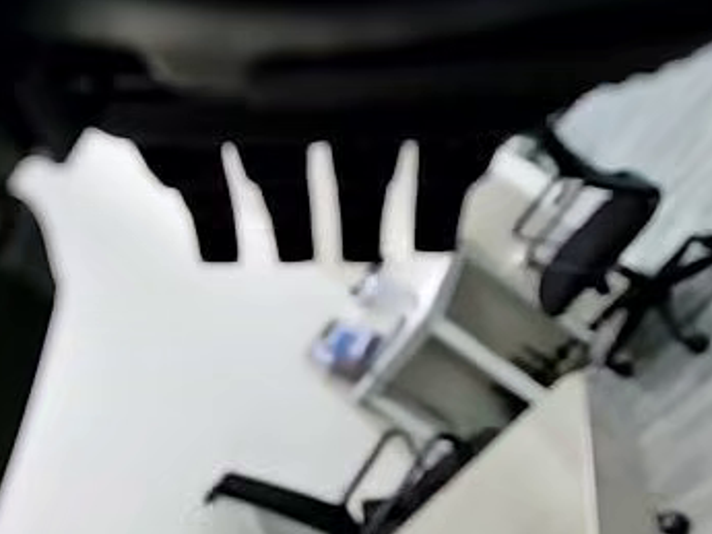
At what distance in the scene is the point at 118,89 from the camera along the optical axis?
6.3 centimetres

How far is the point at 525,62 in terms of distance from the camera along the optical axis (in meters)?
0.06

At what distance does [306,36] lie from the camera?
0.06 m

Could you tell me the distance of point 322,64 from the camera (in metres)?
0.06

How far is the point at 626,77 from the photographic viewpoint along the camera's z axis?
63 mm

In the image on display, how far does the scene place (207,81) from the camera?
6.2cm

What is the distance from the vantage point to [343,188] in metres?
0.10

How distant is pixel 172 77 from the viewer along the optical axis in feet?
0.20

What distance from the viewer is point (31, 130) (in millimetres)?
60
